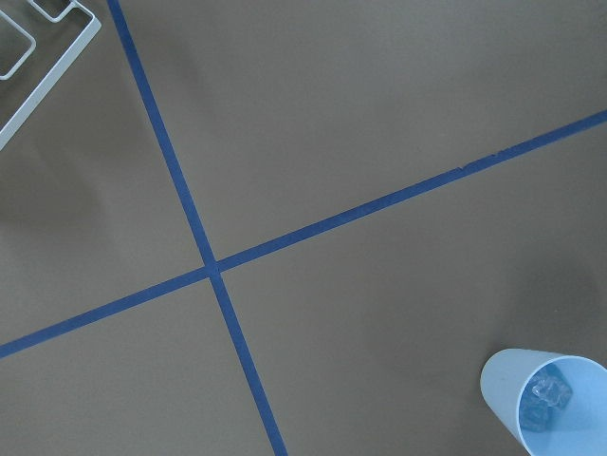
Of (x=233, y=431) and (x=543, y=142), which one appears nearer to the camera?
(x=233, y=431)

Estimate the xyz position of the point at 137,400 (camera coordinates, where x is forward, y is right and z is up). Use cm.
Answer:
(36.5, -13.8, -14.1)

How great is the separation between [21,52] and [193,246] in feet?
0.741

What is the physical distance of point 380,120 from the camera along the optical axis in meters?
0.389

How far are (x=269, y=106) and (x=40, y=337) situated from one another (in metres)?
0.275

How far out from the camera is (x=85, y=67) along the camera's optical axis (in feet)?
1.265

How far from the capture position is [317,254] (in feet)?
1.241

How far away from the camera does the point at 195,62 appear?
0.389 m

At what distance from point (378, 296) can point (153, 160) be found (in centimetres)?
22.7

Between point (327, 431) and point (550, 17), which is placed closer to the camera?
point (327, 431)

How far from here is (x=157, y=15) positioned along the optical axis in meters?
0.391

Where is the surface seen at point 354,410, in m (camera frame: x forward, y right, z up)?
(0.369, 0.042, -0.151)

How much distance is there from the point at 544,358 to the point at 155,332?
300mm

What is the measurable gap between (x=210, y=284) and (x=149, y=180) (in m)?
0.103

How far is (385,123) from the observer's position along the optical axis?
0.389m

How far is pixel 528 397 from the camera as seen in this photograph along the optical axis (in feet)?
1.149

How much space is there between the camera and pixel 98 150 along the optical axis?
38.0 cm

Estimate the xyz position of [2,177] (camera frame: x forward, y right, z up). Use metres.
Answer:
(0.377, -0.259, 0.046)

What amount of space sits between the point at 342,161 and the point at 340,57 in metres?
0.093

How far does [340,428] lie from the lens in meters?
0.368
